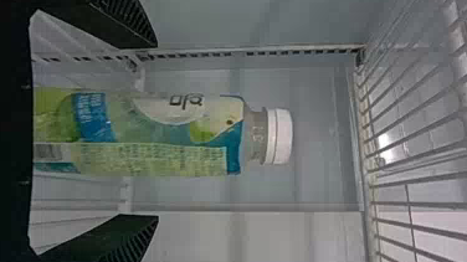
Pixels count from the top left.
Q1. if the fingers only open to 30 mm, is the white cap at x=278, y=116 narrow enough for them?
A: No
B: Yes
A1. B

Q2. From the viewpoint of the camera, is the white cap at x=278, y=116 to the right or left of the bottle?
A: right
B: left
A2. A

